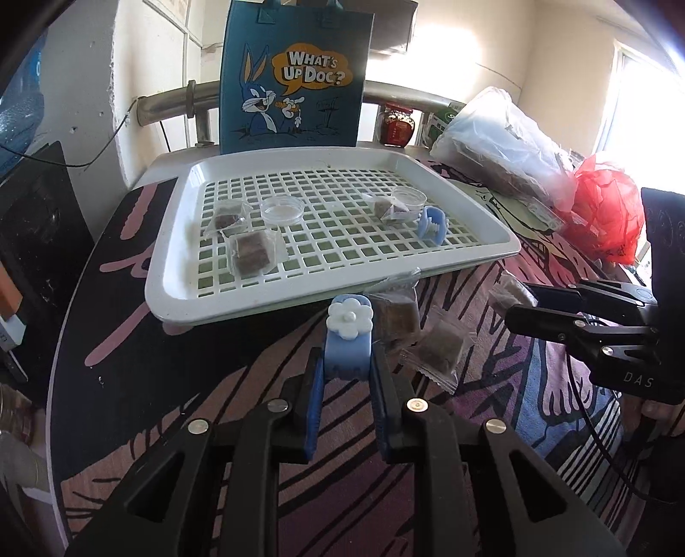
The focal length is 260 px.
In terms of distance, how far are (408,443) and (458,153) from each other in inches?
20.30

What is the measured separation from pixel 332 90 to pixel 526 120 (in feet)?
1.226

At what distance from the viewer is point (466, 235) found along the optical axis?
0.254 metres

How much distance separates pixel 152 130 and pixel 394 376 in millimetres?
643

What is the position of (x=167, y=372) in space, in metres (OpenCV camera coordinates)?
(-0.105, 0.050, 0.125)

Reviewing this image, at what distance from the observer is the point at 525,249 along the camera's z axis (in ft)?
0.933

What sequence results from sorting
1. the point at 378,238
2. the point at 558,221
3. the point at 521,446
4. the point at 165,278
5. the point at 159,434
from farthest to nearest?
1. the point at 558,221
2. the point at 378,238
3. the point at 165,278
4. the point at 159,434
5. the point at 521,446

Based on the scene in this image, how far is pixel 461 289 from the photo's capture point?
0.688ft

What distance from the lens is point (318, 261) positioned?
0.192 m

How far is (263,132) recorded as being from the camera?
383 mm

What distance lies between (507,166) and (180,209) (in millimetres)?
522

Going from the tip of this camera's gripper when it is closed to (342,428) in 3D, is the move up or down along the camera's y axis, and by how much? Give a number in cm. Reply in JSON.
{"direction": "down", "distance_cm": 3.8}

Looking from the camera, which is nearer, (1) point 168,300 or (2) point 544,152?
(1) point 168,300

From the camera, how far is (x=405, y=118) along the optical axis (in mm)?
487

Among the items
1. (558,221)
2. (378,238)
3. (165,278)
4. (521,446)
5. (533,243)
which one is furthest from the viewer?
(558,221)

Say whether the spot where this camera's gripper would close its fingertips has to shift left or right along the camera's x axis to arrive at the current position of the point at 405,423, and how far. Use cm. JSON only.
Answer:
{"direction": "right", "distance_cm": 1.9}

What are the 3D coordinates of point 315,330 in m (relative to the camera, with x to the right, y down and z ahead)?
(-0.018, 0.027, 0.164)

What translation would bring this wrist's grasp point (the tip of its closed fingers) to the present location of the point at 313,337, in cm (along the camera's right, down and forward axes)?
(-1.9, -0.4, 3.0)

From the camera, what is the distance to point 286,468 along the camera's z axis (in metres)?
0.103

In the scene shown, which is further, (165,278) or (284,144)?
(284,144)

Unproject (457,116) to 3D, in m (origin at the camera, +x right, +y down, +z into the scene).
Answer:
(0.238, -0.359, 0.431)

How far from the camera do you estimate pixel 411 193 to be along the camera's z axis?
11.12 inches

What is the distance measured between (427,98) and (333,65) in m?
0.297

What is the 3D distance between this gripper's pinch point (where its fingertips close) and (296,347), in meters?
0.037

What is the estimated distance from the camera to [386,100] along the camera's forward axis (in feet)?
1.619

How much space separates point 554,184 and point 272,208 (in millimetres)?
491

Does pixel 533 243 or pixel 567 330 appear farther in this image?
pixel 533 243
